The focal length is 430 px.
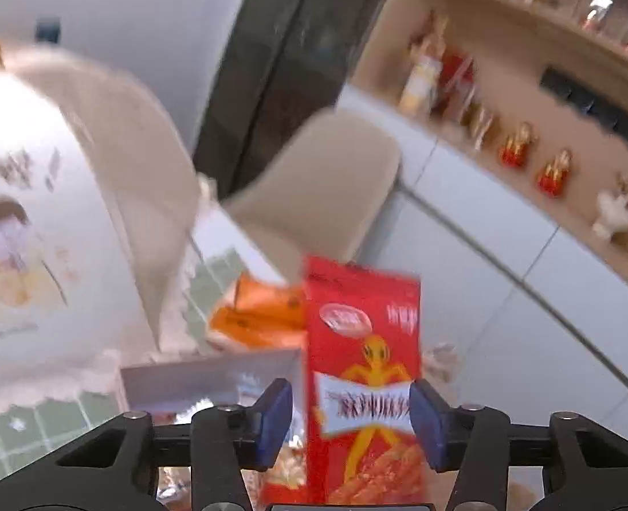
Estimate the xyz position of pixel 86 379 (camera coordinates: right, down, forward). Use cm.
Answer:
(-23.6, 12.2, 38.3)

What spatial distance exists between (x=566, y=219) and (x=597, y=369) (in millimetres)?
395

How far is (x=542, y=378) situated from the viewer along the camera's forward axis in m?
1.012

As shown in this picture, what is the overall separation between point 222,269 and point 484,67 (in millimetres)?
1173

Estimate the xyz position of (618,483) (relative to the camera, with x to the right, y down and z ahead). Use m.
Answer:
(0.053, 0.040, 0.054)

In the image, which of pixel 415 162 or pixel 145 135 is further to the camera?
pixel 415 162

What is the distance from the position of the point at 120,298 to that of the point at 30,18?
160.1 cm

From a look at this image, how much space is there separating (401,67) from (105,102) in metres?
1.131

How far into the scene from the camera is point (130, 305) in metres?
0.421

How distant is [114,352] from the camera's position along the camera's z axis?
41.0cm

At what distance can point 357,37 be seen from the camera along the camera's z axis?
1.364 meters

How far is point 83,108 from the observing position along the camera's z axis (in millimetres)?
431

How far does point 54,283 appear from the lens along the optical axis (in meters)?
0.367

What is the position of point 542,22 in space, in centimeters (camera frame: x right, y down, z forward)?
(64.0, -69.4, 98.5)

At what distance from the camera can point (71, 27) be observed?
1388 mm

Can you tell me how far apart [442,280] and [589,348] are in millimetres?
477

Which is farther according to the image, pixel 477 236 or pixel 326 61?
pixel 326 61

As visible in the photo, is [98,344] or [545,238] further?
[545,238]

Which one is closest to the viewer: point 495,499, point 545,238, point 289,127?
point 495,499

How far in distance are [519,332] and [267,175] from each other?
92.9 cm

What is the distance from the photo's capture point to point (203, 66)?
1.925 meters

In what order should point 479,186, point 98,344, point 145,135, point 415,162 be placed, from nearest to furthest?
point 98,344
point 145,135
point 479,186
point 415,162

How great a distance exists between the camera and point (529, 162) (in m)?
1.218
